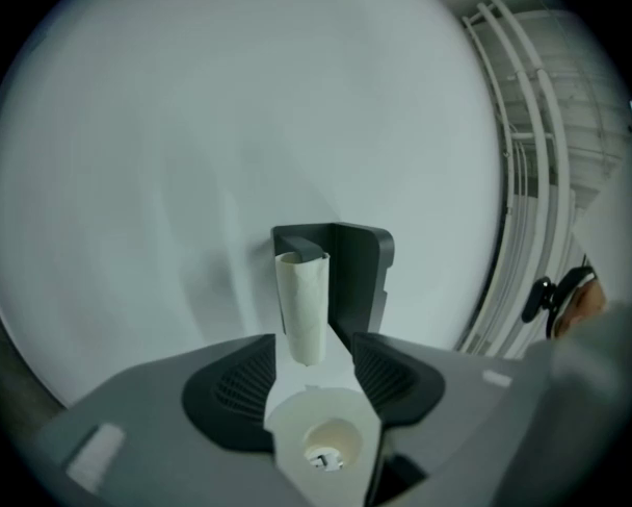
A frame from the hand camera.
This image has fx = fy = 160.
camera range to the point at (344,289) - 8 in
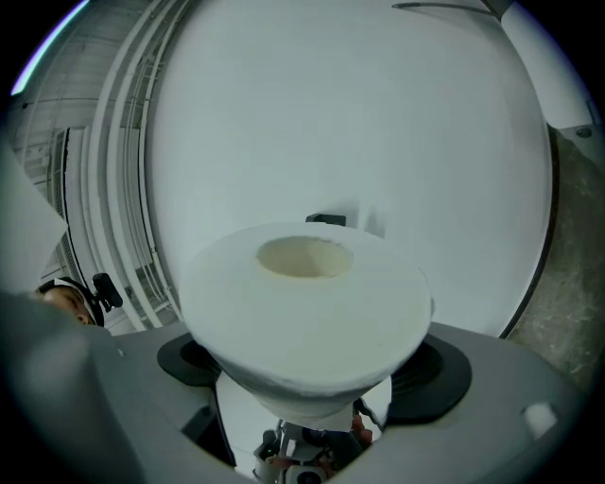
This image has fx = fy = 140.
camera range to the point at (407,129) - 11 in
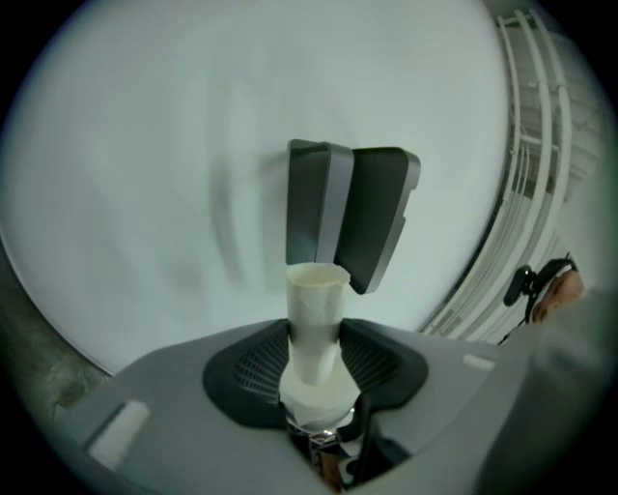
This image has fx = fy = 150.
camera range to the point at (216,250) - 7 in
